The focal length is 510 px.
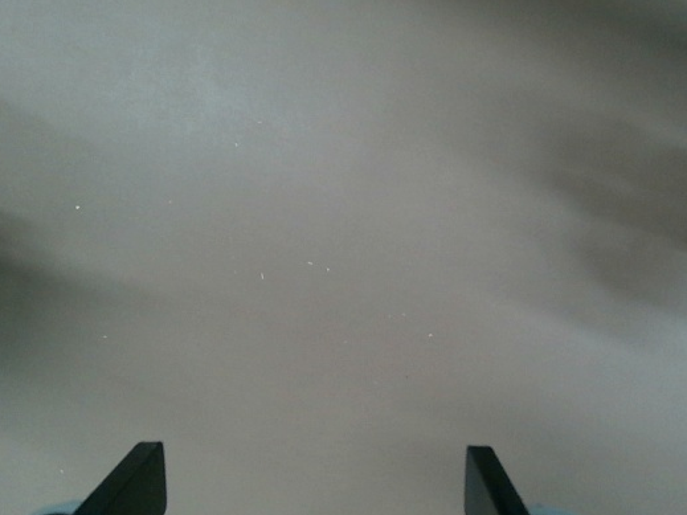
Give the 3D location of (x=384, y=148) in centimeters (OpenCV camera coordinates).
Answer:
(4.4, -11.4, 54.4)

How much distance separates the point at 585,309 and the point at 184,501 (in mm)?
499

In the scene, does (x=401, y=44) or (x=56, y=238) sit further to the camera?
(x=56, y=238)

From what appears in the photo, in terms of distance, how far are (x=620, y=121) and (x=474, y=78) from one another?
0.16 meters

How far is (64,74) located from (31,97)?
0.04m

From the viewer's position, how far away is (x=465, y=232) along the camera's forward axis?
543mm

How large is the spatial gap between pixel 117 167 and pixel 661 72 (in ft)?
1.91

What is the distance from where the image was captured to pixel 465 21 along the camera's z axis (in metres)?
0.53

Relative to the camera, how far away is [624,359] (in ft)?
1.77

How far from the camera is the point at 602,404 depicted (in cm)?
54.4

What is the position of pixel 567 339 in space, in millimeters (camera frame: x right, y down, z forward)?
(241, 88, 542)

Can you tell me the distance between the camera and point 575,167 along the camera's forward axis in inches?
20.90

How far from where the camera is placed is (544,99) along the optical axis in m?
0.53

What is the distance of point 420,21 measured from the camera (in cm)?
53.4

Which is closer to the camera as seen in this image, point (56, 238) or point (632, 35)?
point (632, 35)

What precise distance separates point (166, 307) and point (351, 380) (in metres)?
0.22

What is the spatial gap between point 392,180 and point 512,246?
0.15 meters

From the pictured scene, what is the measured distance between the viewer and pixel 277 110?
0.55 meters

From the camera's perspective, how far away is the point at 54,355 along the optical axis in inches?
23.02

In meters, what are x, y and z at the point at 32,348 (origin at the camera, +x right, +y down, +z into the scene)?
(-0.356, 0.105, 0.586)

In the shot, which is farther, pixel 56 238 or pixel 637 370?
pixel 56 238
